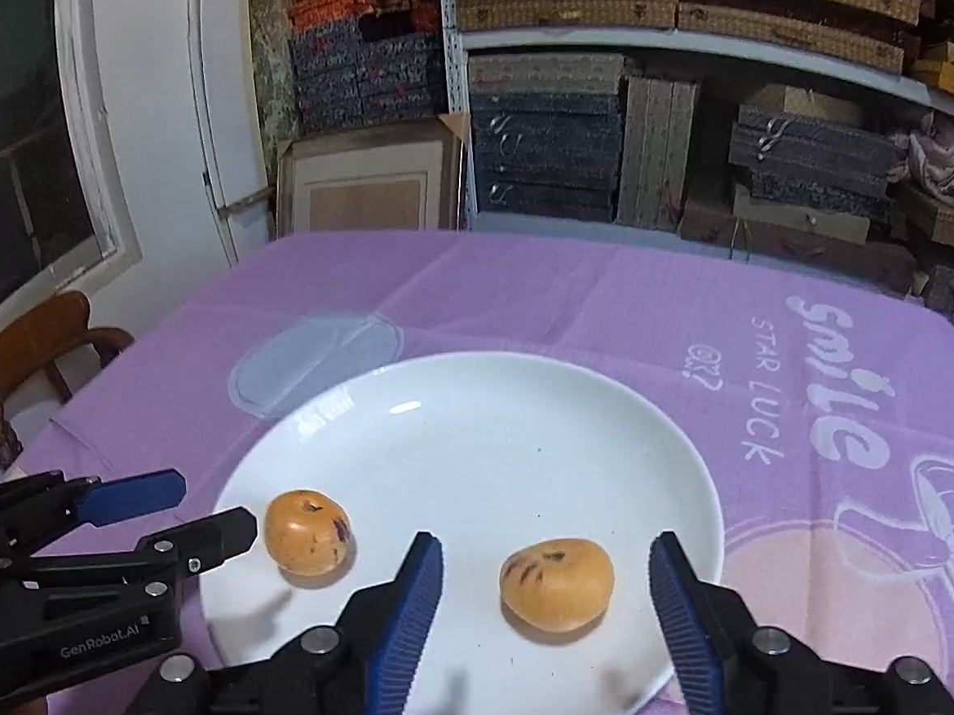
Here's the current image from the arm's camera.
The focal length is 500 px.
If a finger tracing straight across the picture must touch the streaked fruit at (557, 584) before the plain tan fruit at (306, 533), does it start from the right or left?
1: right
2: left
1
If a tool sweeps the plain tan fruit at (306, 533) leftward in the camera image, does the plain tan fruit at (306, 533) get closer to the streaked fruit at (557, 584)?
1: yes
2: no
2
